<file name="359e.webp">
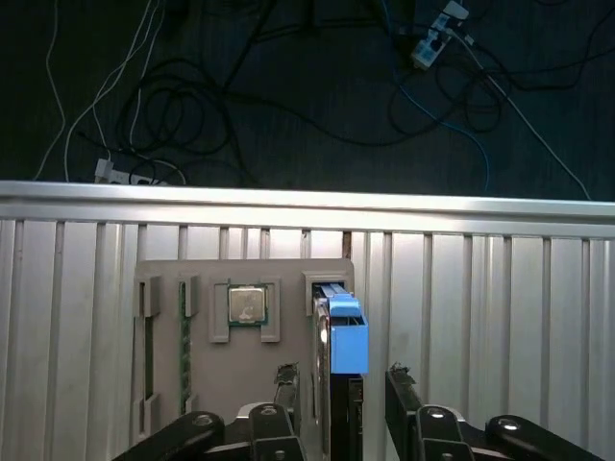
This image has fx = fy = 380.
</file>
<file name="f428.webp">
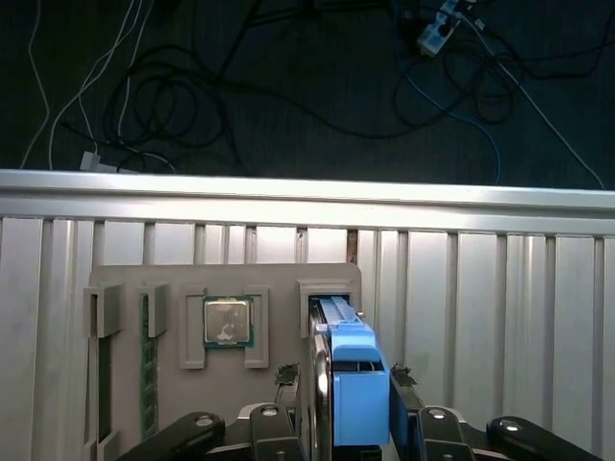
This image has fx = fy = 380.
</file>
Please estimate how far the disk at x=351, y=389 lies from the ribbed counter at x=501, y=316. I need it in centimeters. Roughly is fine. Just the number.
21
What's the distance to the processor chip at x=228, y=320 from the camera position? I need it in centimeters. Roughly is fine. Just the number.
28
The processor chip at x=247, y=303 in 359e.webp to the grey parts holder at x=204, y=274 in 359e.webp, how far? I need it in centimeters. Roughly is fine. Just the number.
5
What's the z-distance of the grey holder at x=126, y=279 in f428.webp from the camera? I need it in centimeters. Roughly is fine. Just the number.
29
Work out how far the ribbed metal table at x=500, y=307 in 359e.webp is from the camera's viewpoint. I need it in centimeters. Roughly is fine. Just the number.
37
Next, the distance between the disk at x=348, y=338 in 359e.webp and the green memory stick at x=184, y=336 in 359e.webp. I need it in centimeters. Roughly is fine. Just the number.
19
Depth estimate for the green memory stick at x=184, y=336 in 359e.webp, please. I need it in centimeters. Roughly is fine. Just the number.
34
